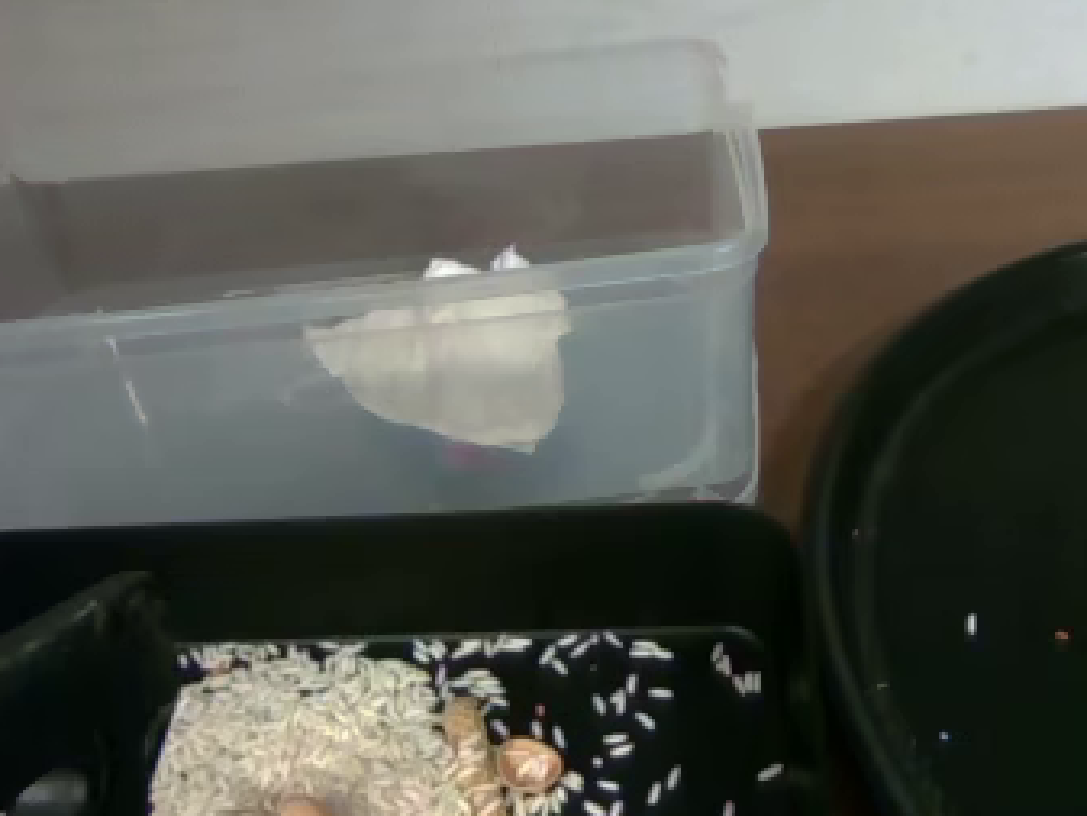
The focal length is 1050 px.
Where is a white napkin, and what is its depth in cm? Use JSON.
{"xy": [453, 366], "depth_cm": 30.4}
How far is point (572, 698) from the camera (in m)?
0.286
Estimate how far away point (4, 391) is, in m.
0.300
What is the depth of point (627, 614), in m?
0.305
